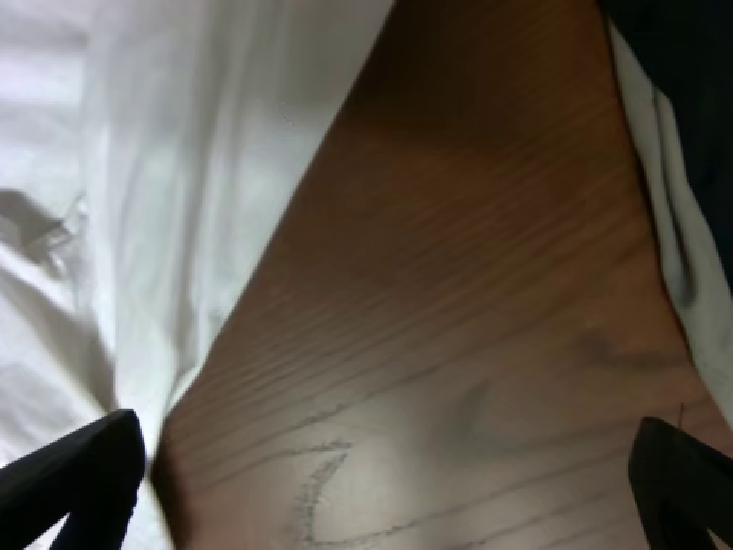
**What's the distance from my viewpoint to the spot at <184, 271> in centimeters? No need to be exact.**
23

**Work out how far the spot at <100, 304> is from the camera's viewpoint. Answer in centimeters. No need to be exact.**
24

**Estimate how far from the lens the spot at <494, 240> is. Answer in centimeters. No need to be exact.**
23

